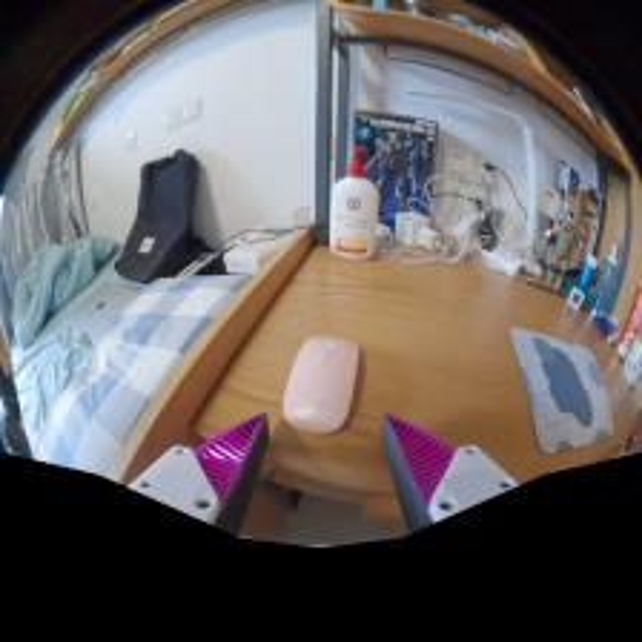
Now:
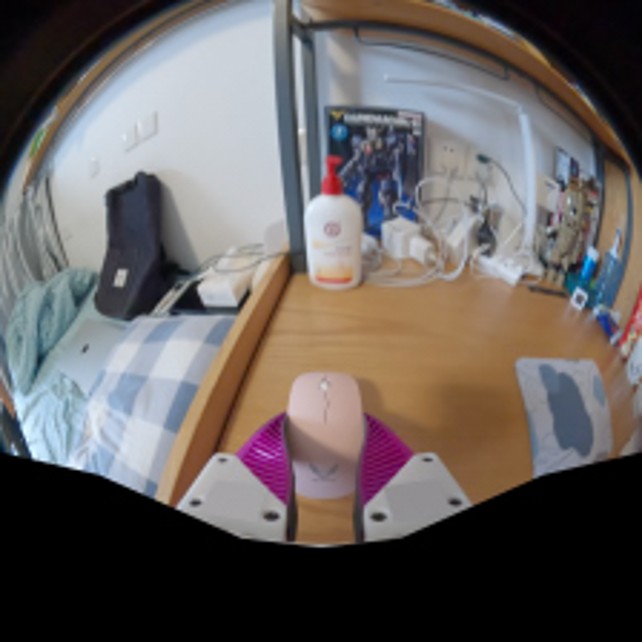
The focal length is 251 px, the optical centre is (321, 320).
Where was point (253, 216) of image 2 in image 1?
[281, 202]
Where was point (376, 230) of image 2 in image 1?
[391, 222]
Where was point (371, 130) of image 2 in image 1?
[391, 134]
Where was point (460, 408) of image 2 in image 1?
[456, 352]
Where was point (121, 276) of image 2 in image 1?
[147, 244]
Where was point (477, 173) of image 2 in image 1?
[483, 179]
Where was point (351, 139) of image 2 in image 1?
[374, 139]
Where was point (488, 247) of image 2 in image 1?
[488, 241]
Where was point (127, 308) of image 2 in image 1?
[150, 270]
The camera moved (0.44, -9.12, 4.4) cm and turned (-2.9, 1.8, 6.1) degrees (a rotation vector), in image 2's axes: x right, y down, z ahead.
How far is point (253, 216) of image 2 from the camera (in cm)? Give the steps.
Match in image 1: (281, 202)
Lens distortion: too large to triangulate
Depth by eye ~ 62.8 cm
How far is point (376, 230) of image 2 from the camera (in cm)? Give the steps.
Match in image 1: (391, 222)
Lens distortion: too large to triangulate
Depth by eye ~ 51.3 cm
